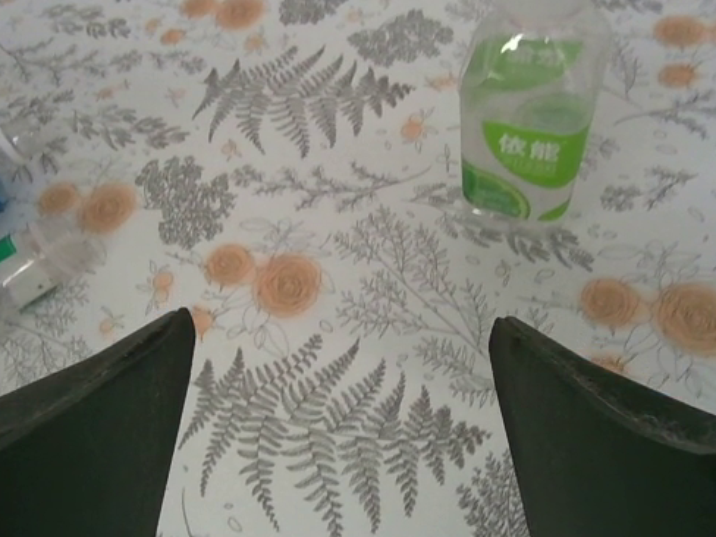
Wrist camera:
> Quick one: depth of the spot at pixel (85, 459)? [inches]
Around 3 in.
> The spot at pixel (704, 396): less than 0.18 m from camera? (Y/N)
N.
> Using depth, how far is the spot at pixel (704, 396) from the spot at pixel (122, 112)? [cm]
Around 41 cm.
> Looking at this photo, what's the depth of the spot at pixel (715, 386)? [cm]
Around 28 cm.
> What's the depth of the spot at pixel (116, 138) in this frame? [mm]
Around 415 mm.
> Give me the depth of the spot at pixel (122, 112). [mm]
Around 427 mm.
